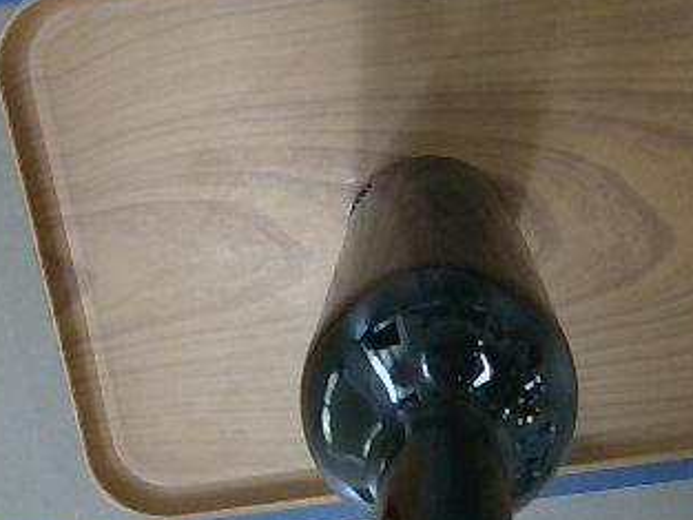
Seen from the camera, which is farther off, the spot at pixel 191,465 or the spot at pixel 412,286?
The spot at pixel 191,465.
